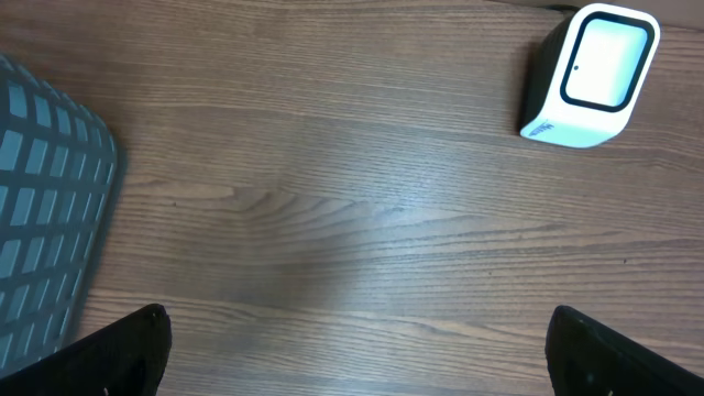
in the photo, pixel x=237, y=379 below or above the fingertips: below
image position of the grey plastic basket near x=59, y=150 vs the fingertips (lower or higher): higher
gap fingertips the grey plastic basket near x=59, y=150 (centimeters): 29.6
